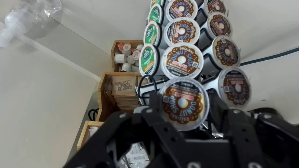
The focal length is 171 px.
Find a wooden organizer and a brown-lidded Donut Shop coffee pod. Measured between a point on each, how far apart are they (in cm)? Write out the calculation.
Wooden organizer: at (102, 93), depth ~ 43.0 cm
Brown-lidded Donut Shop coffee pod: at (182, 113), depth ~ 16.2 cm
Gap across the image ~ 15.0 cm
Depth gap = 43.0 - 16.2 = 26.8 cm
Total distance = sqrt(gap across the image**2 + depth gap**2) = sqrt(15.0**2 + 26.8**2) = 30.7 cm
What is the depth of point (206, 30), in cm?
26.5
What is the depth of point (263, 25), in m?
0.437
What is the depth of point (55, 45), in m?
0.463
